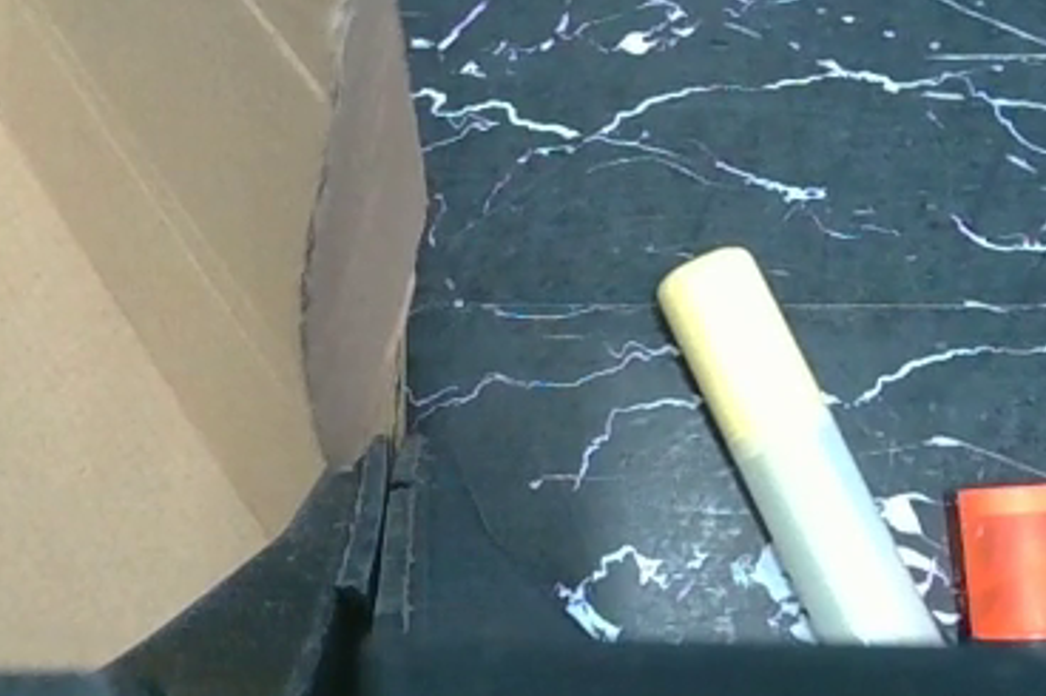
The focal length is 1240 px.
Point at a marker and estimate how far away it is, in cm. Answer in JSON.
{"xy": [834, 546], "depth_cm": 26.8}
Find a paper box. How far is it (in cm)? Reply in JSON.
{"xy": [32, 157], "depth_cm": 31.6}
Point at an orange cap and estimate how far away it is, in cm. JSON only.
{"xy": [1027, 561], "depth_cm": 26.2}
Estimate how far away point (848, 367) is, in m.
0.29
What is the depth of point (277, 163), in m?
0.18
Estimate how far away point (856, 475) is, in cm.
27.2
